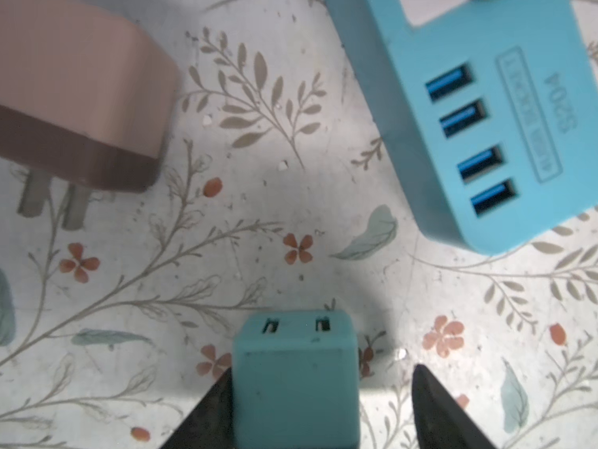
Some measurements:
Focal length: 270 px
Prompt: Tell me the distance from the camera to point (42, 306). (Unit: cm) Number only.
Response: 11.3

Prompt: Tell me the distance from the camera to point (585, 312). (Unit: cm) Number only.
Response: 9.8

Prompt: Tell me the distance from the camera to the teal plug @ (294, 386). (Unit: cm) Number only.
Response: 7.9

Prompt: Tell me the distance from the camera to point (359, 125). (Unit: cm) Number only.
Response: 9.8

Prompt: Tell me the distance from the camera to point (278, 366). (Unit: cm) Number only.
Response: 7.9

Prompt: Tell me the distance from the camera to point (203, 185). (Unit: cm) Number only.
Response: 10.4

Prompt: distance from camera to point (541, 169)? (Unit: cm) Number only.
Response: 6.7

